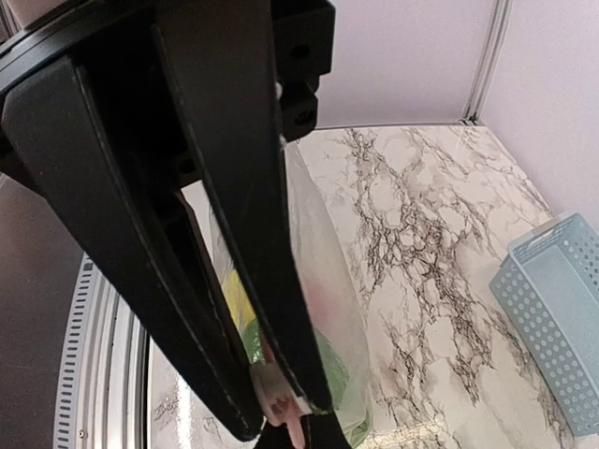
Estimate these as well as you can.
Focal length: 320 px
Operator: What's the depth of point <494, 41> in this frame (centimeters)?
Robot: 56.1 centimeters
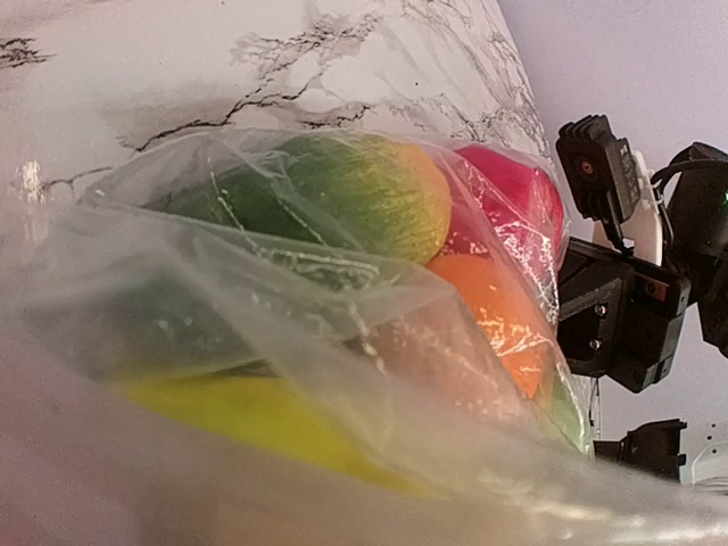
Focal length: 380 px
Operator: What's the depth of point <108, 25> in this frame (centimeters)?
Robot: 8.9 centimeters
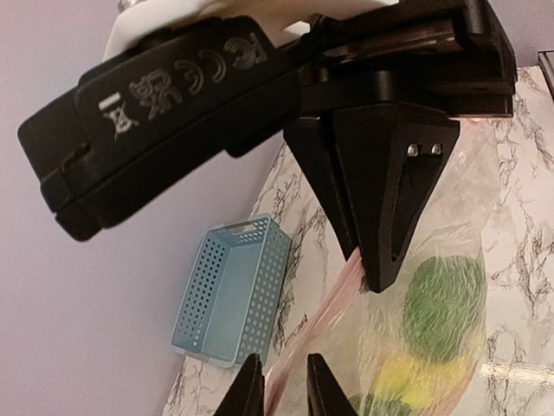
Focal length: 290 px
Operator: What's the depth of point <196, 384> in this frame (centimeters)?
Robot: 54.5 centimeters
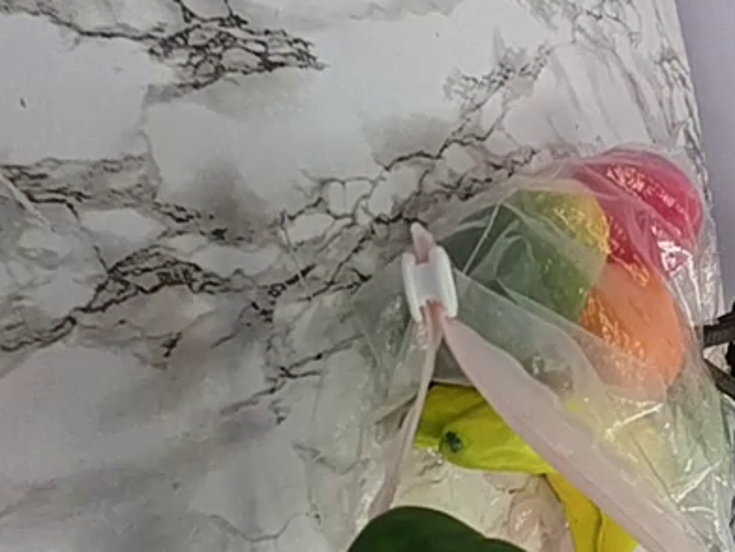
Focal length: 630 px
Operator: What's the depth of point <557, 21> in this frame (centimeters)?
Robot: 37.2 centimeters
